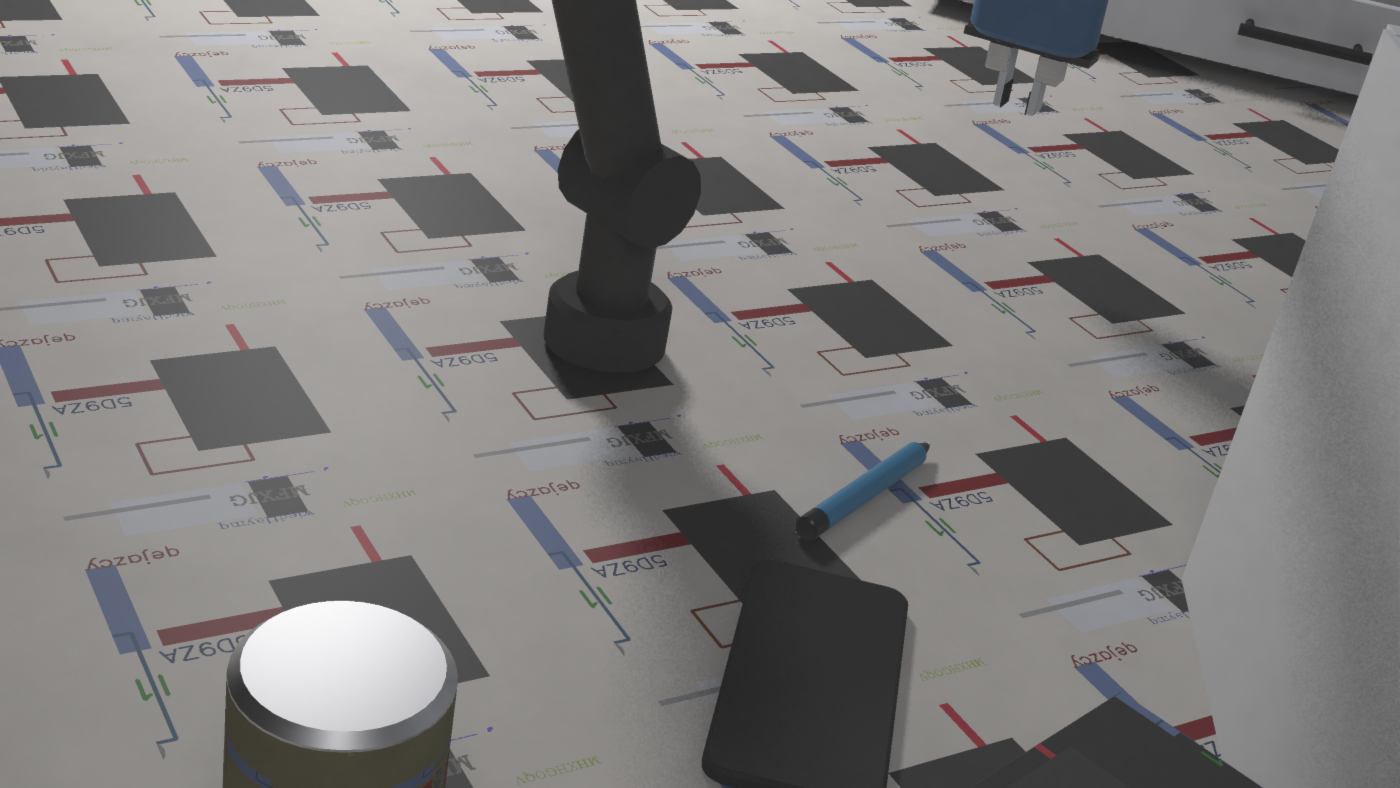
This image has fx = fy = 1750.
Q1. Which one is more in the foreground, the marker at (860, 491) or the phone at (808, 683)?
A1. the phone

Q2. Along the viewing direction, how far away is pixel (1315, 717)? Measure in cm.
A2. 67.5 centimeters

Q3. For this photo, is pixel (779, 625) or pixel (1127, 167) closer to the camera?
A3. pixel (779, 625)

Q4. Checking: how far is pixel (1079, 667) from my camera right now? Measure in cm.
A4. 82.0 centimeters

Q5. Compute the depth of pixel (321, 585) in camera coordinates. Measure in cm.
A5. 78.1 centimeters

